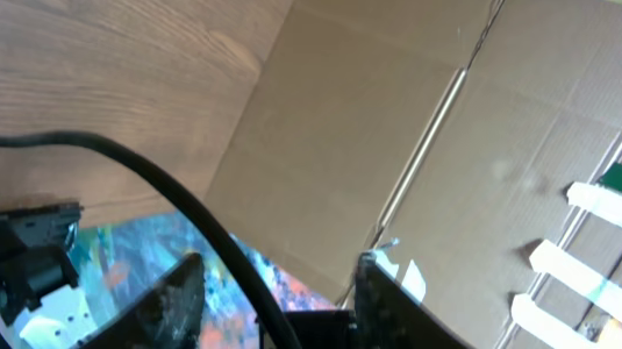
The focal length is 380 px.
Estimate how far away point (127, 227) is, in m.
1.148
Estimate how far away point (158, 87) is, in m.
0.689
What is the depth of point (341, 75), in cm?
90.3
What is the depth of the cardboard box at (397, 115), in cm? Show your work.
Actual span ≈ 69.8 cm
Edge pixels: (268, 58), (563, 188)
Span in the image = √((563 - 268)² + (188 - 58)²) = 322 px
Depth = focal length × actual span / span in the image = 380 × 69.8 / 322 = 82.4 cm
